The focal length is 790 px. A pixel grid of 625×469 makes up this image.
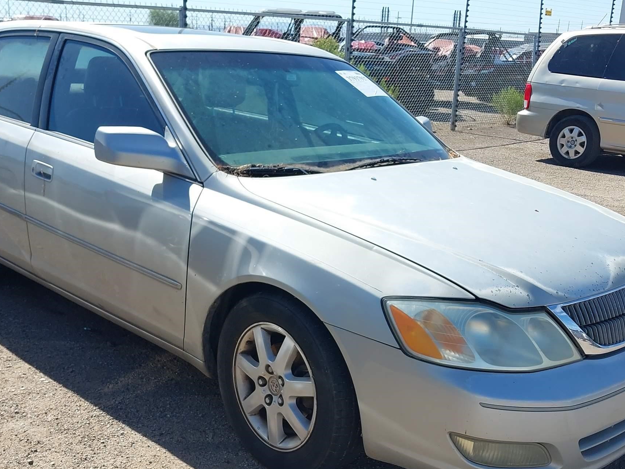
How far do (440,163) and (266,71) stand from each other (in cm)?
98

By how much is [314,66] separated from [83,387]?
2044mm

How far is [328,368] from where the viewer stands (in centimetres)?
272

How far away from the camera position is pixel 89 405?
3.58 m

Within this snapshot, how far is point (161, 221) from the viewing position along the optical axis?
10.8ft

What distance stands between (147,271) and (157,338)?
323mm

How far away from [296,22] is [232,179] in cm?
1056

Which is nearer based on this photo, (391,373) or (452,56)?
(391,373)

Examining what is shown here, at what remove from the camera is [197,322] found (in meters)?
3.22

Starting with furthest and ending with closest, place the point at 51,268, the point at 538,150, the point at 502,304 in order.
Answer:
1. the point at 538,150
2. the point at 51,268
3. the point at 502,304

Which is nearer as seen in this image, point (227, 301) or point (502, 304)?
point (502, 304)

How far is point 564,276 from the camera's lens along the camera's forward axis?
278cm

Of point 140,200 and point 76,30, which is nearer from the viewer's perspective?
point 140,200

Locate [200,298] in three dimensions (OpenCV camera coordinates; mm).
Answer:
(-448, 258, 3161)

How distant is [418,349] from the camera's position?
2554 mm

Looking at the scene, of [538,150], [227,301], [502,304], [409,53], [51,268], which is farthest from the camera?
[409,53]

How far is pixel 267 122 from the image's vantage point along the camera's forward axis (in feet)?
12.2

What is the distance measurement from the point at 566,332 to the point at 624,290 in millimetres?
417

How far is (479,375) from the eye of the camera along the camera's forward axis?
2513mm

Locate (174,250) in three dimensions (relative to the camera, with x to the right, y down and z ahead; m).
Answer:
(-0.57, 0.07, 3.24)

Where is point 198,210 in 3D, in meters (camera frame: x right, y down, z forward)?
(-0.46, -0.09, 3.18)

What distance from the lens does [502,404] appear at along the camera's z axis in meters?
2.48

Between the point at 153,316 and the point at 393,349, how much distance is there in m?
1.28
